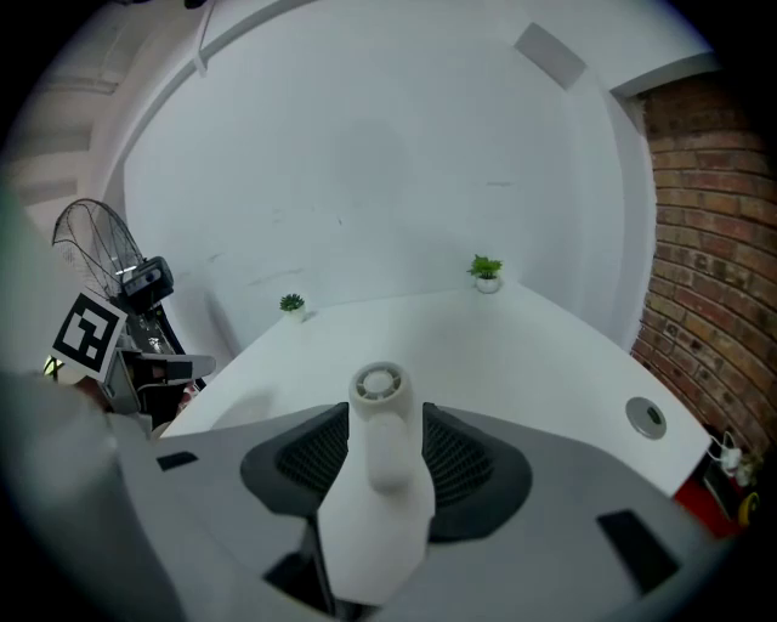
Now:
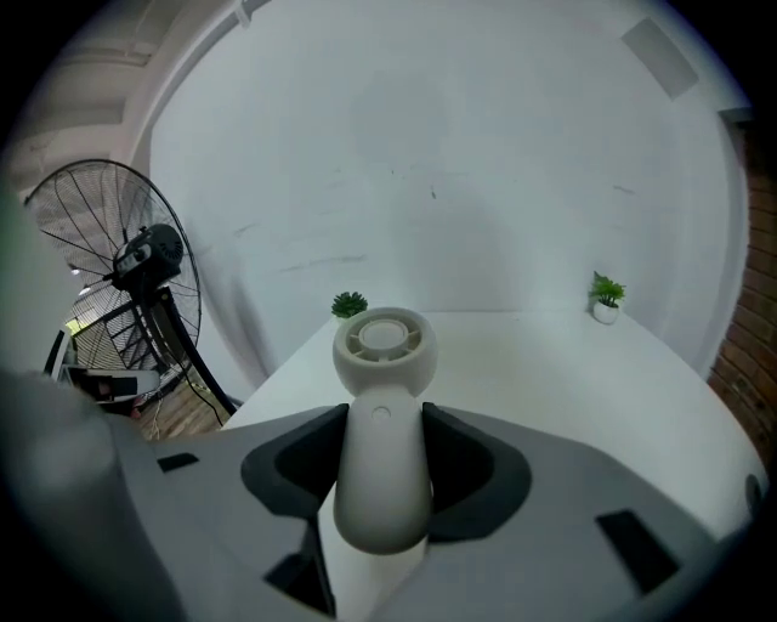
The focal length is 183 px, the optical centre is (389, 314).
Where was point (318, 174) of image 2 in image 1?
[264, 214]
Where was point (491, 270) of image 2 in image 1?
[384, 267]
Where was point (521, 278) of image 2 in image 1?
[408, 270]
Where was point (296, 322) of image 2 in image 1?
[260, 323]
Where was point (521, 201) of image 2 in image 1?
[398, 215]
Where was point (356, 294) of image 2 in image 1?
[295, 295]
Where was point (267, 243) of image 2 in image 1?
[233, 265]
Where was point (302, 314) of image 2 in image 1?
[263, 316]
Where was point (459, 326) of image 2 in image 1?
[364, 308]
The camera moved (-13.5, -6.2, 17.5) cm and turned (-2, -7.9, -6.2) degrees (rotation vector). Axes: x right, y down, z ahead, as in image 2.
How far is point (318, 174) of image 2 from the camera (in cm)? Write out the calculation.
Match in image 1: (264, 214)
Lens distortion: too large to triangulate
Depth ≈ 33.3 cm
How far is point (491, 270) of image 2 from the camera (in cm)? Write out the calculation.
Match in image 1: (384, 267)
Lens distortion: too large to triangulate
Depth ≈ 34.3 cm
